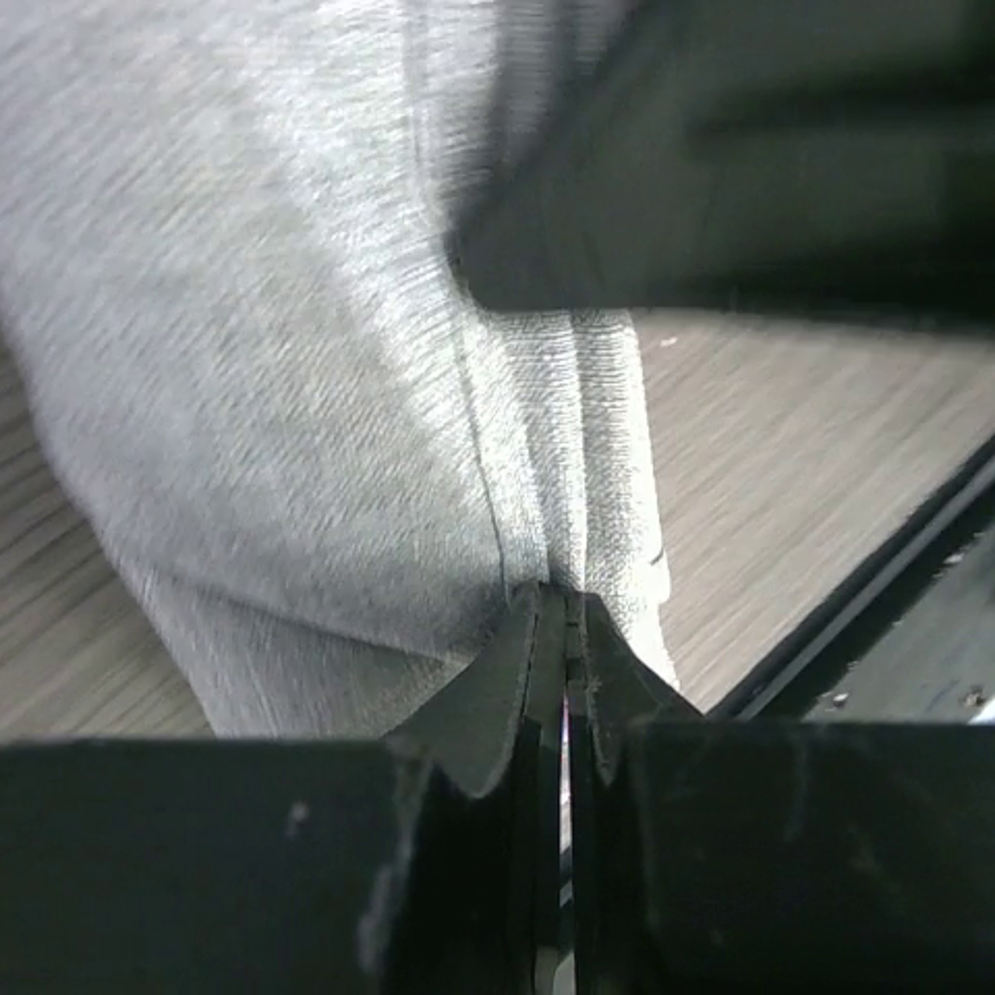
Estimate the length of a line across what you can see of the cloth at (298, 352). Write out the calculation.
Physical size ≈ 8.5 cm
Endpoints: (25, 377), (628, 324)
Apparent size = √((628 - 25)² + (377 - 324)²) = 605 px
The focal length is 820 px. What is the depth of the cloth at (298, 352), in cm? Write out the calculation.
Distance from the camera = focal length · physical size / apparent size = 820 · 8.5 / 605 = 11.5 cm
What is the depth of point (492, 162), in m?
0.113
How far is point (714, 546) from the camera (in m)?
0.190
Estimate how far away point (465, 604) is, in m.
0.136
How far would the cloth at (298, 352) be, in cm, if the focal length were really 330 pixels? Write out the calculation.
Distance from the camera = focal length · physical size / apparent size = 330 · 8.5 / 605 = 4.6 cm
